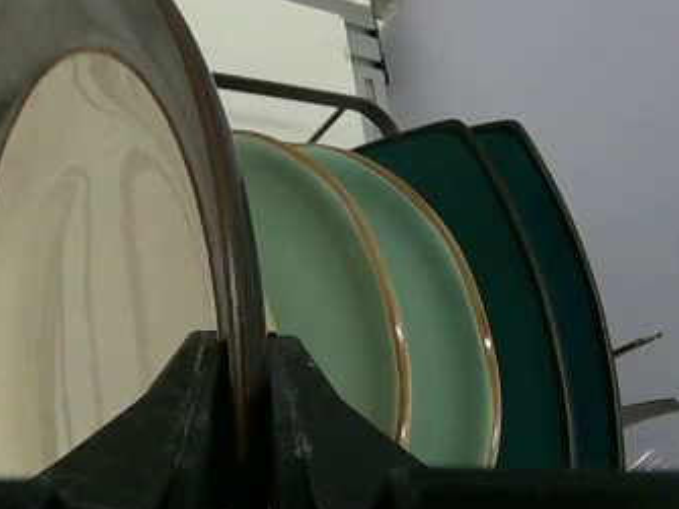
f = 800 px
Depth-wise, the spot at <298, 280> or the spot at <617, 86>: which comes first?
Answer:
The spot at <298, 280>
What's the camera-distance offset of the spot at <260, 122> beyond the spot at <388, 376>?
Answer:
25.1 cm
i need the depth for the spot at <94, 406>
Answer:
20.2 cm
